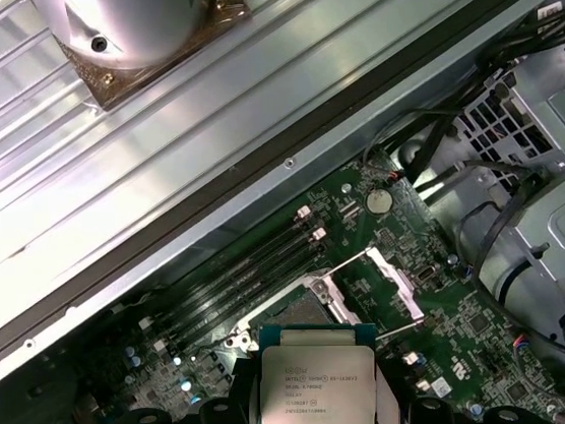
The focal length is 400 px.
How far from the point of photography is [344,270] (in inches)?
12.49

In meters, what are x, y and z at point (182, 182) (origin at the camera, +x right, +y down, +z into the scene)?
(-0.085, -0.025, 0.345)

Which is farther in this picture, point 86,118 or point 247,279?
point 86,118

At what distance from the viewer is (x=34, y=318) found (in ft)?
0.57

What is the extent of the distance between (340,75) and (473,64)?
0.345 feet

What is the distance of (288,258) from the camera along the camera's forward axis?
12.55 inches

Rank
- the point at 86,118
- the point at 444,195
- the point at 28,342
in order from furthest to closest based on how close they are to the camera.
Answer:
the point at 86,118
the point at 444,195
the point at 28,342

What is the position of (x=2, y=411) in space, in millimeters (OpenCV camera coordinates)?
(-146, 104, 211)

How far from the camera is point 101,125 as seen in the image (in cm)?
35.4

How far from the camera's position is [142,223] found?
1.127 ft

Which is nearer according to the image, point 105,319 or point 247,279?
point 105,319

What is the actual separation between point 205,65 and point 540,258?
29.5cm

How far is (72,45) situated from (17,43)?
82mm

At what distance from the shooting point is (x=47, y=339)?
0.577 feet

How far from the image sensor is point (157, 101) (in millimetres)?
353

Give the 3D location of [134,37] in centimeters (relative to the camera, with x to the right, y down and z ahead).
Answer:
(-11.7, -13.8, 32.1)

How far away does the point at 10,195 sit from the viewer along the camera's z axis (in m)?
0.35

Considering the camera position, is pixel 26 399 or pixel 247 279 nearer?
pixel 26 399

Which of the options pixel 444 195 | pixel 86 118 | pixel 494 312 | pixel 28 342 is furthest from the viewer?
pixel 86 118

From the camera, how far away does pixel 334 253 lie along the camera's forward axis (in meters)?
0.32

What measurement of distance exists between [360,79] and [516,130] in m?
0.15

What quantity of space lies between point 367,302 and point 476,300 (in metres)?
0.09

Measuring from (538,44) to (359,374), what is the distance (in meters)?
0.22
